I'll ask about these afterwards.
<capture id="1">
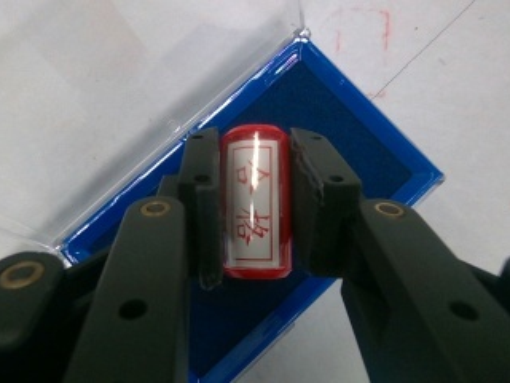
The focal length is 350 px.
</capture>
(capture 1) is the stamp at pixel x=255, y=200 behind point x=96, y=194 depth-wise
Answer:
No
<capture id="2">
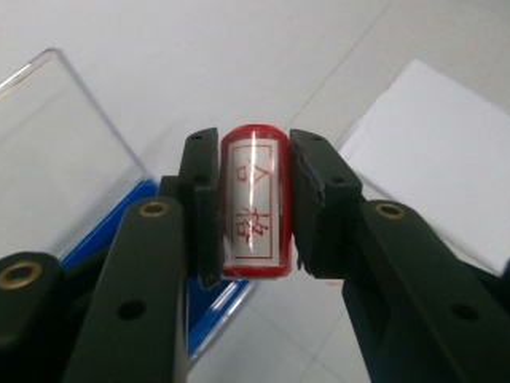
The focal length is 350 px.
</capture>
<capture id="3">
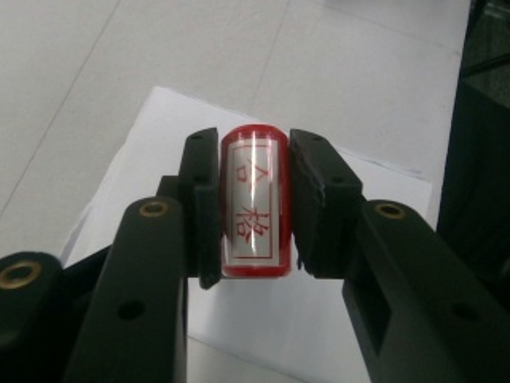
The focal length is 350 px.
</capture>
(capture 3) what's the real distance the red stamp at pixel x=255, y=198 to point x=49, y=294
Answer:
6.1 cm
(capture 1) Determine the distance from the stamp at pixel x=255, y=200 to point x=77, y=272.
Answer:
5.2 cm
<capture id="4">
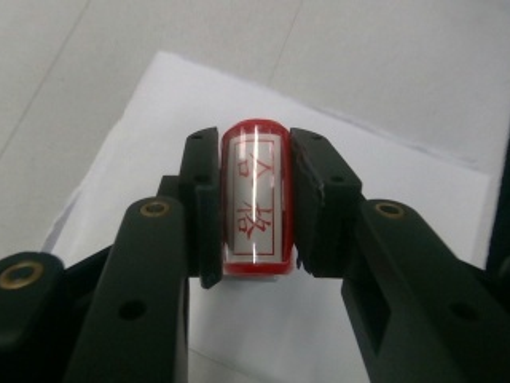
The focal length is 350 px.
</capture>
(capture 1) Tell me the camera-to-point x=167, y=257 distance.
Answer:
6.4 cm
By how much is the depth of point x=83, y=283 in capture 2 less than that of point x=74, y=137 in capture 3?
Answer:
9.4 cm
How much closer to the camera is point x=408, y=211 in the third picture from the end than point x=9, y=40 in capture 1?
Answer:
7.1 cm
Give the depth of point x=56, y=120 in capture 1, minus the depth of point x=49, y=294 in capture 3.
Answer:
9.5 cm
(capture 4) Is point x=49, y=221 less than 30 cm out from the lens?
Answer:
Yes
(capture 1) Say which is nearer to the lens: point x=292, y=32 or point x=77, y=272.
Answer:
Point x=77, y=272
